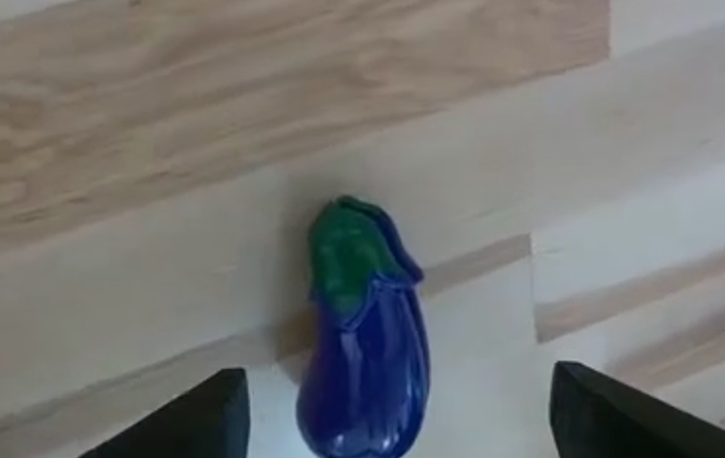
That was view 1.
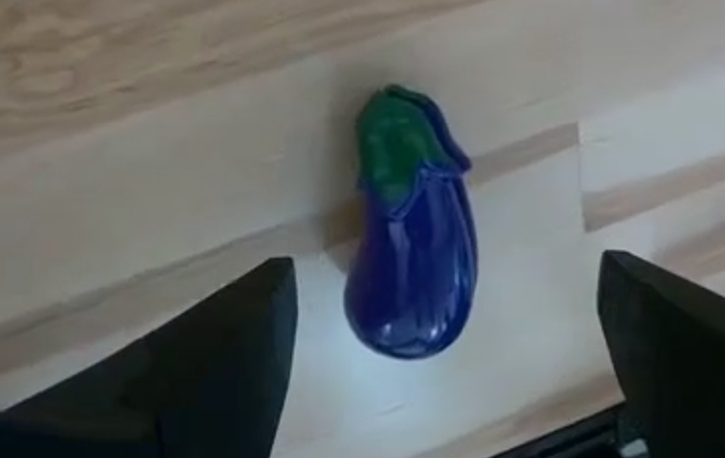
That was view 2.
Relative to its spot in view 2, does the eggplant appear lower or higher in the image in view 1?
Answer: Lower
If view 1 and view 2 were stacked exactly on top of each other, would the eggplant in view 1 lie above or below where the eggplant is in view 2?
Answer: Below
